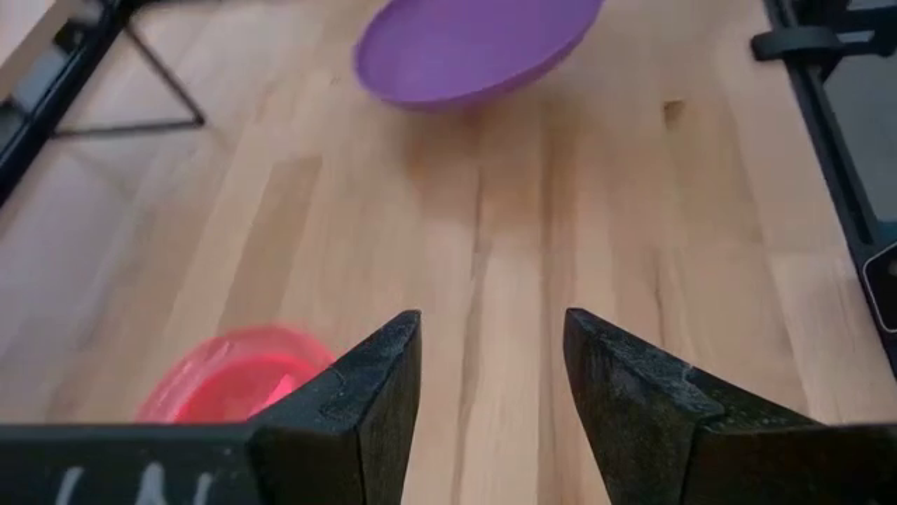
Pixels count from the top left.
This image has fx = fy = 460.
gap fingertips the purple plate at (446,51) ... 0.28m
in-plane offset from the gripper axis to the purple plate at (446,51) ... 0.02m to the left and 0.08m up
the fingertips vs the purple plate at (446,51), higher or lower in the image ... lower
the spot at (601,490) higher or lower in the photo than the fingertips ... lower
